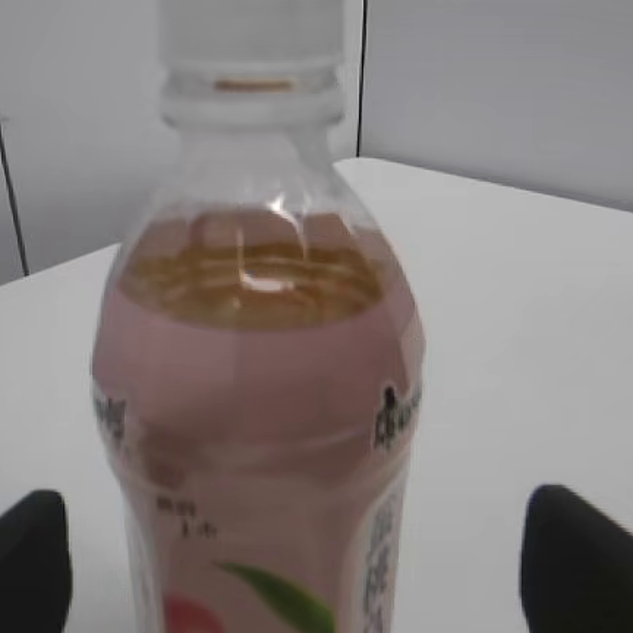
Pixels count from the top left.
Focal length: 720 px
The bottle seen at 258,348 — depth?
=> 11.0 centimetres
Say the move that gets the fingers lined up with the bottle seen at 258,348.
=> 0.6 centimetres to the left; 3.4 centimetres up
